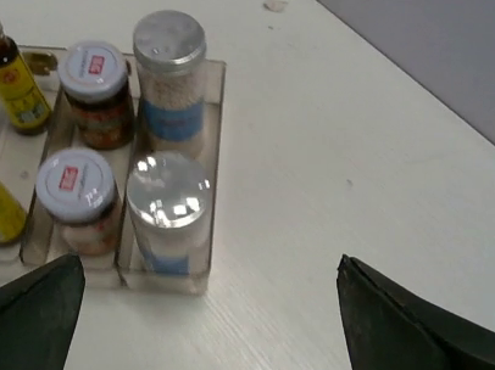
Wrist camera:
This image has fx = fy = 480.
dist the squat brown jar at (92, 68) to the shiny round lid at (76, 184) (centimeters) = 12
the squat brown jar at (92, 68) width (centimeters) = 6
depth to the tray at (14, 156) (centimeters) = 50
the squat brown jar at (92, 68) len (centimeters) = 11
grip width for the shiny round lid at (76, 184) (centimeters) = 6
